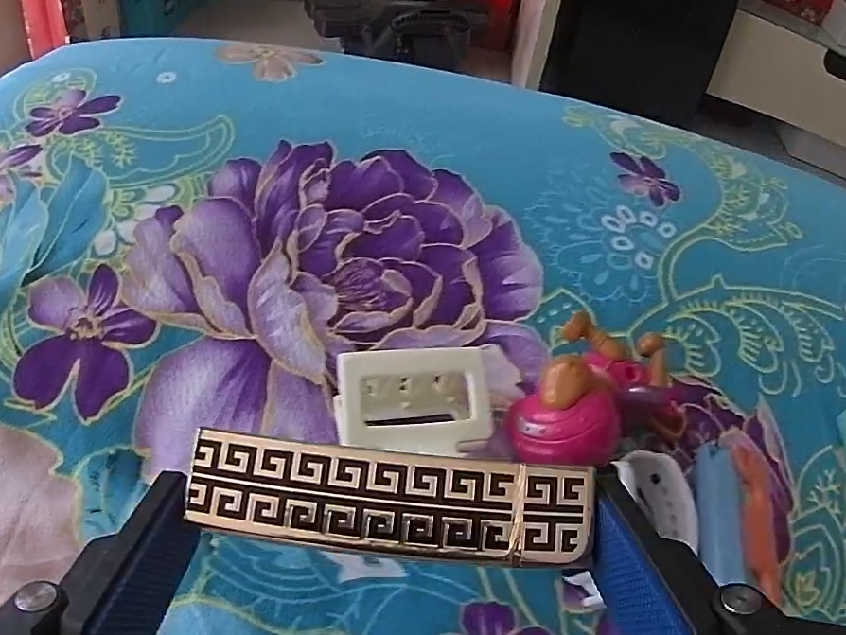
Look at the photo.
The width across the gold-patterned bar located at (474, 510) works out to 19 millimetres.
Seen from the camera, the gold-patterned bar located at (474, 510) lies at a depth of 104 millimetres.
